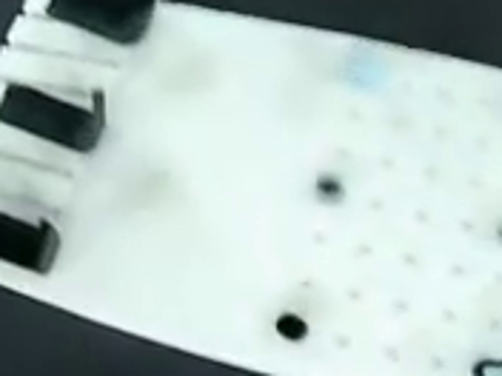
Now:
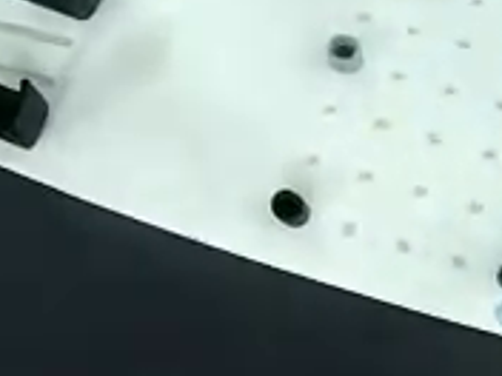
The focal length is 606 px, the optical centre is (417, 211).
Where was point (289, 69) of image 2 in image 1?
[281, 202]
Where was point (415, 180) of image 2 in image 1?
[396, 297]
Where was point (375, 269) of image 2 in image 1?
[367, 375]
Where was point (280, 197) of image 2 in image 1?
[285, 320]
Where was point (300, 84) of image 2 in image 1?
[292, 215]
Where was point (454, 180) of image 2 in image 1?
[430, 295]
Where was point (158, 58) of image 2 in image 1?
[159, 191]
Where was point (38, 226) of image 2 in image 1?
[58, 346]
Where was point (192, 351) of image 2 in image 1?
out of view
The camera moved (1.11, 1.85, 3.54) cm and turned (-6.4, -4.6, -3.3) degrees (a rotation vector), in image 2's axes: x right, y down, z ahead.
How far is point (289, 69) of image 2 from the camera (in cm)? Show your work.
Same point in image 1: (281, 202)
Lens distortion: too large to triangulate
Depth ≈ 21.8 cm
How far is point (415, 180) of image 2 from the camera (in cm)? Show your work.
Same point in image 1: (396, 297)
Lens distortion: small
Without the rotation = (396, 297) rotated by (6.4, 4.6, 3.3) degrees = (442, 229)
Disparity in y = 229 - 180 = 49 px
Pixels from centre = 229 - 211 = 18 px
Depth = (focal length · move down - pixels from centre · move ahead) / disparity = (606 · 1.85 - 18 · 3.54) / 49 = (1121.1 - 63.72) / 49 = 1057.38 / 49 = 21.6 cm
